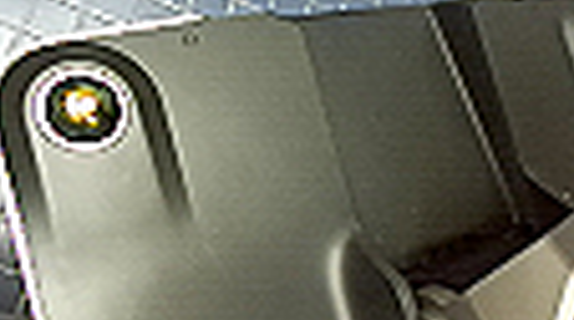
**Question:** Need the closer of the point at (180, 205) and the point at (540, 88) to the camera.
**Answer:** The point at (180, 205)

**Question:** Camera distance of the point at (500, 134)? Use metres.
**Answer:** 0.462 meters

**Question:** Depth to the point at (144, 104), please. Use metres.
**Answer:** 0.335 meters

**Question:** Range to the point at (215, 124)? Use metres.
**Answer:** 0.355 meters

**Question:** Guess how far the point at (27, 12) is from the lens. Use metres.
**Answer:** 0.566 meters

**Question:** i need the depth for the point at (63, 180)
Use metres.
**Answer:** 0.308 meters

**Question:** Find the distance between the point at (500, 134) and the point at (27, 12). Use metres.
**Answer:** 0.553 meters

